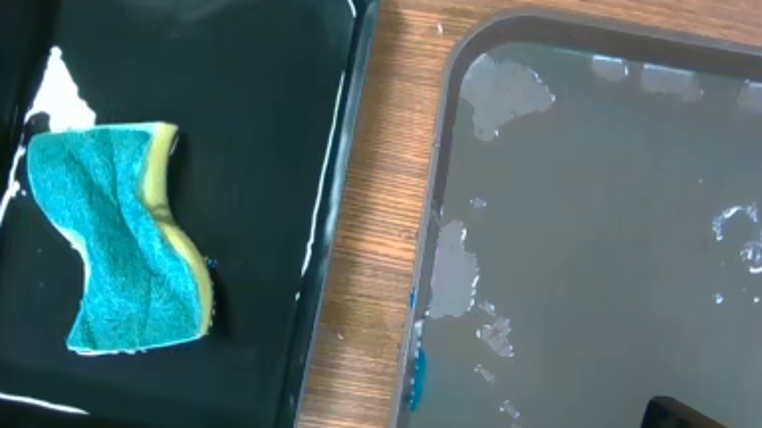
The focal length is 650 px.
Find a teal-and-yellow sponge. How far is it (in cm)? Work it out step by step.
Pixel: (122, 236)
Endpoints: (94, 125), (146, 349)
Apparent size = √((146 - 94)² + (349 - 125)²) = 230 px
Real size ≈ 11.1 cm
Depth = focal length · real size / apparent size = 650 · 11.1 / 230 = 31.4 cm
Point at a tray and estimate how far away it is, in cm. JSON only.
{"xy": [634, 323], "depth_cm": 34.4}
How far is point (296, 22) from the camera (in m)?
0.351
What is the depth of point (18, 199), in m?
0.342
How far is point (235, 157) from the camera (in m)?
0.346
